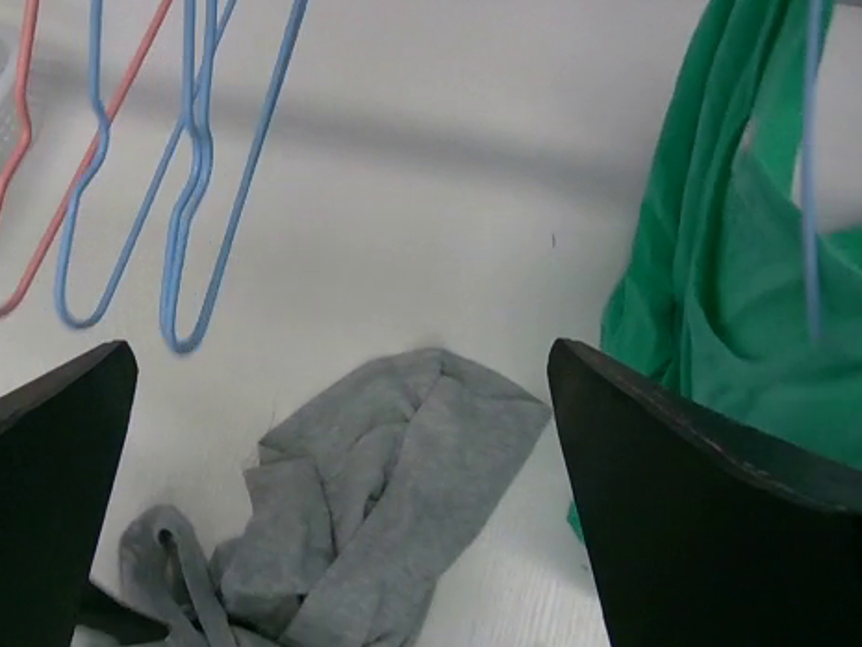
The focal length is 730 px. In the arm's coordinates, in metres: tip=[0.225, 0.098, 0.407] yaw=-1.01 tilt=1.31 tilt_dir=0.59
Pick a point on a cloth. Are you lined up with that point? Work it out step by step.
Cloth: at (373, 486)
Going straight down, the gripper lands at: (405, 524)
Gap right in the picture ≈ -0.021 m
Gap up in the picture ≈ 0.026 m
Picture right, in the arm's axes = (cos(yaw), sin(yaw)) = (cos(-1.01), sin(-1.01)) = (0.532, -0.847)
Picture up, in the arm's axes = (-sin(yaw), cos(yaw)) = (0.847, 0.532)
Move = gap right * picture right + gap up * picture up = -0.021 * (0.532, -0.847) + 0.026 * (0.847, 0.532) = (0.011, 0.032) m
New position = tip + move = (0.225, 0.098) + (0.011, 0.032) = (0.236, 0.130) m
Length of the move = sqrt(0.011^2 + 0.032^2) = 0.034 m
Lined up (within 0.02 m)? 0.034 >= 0.02, so no
